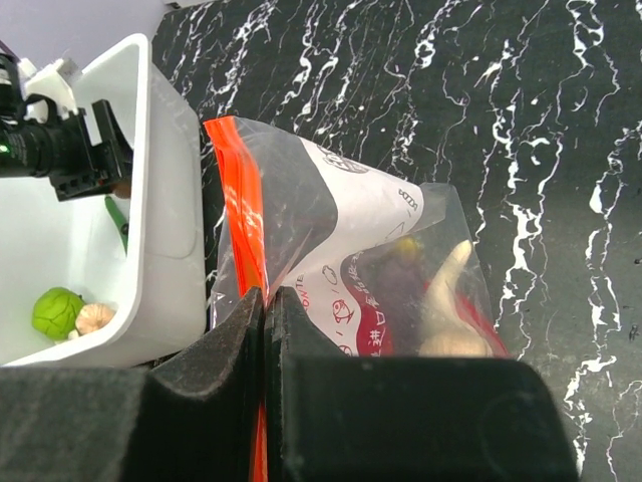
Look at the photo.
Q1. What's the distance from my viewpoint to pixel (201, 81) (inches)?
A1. 27.5 in

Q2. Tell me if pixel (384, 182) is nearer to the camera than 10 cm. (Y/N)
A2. N

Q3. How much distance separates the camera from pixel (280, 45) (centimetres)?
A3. 64.9 cm

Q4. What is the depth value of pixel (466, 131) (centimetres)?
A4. 46.2 cm

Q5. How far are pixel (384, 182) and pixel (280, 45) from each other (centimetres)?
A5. 52.9 cm

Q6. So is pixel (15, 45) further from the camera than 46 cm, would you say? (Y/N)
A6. Y

